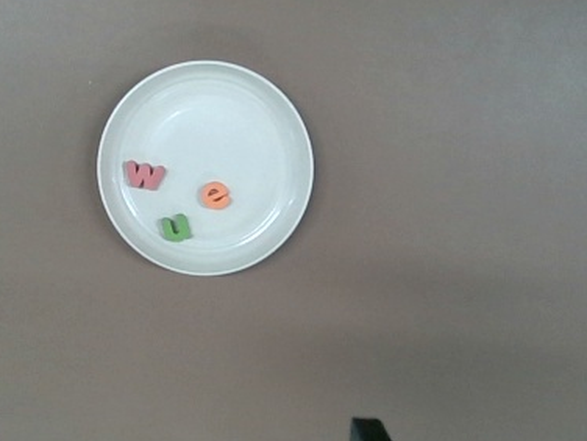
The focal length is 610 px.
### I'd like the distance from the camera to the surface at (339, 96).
22.8 in

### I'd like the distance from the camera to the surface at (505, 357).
25.6 in

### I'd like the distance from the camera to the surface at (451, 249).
24.5 in

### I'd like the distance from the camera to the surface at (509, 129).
23.9 in

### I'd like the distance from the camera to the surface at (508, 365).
25.7 in

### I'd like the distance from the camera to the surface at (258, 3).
21.8 in

